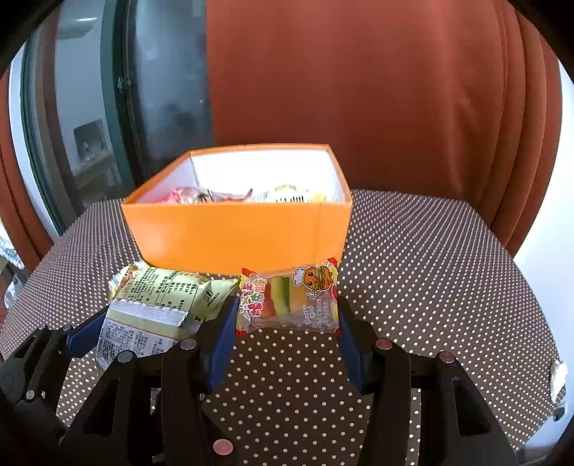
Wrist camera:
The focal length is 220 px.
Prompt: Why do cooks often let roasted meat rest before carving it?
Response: Resting helps the meat hold on to its juices when it is cut.

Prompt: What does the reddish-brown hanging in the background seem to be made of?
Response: It seems to be made of fabric, like a curtain.

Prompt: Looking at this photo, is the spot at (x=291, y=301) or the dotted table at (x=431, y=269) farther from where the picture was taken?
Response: the dotted table

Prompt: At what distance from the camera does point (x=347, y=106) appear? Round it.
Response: 36 cm

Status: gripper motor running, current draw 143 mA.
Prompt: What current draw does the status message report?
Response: 143 mA

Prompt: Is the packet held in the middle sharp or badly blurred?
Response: Fairly sharp

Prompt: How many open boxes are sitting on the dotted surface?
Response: There is one open box on it.

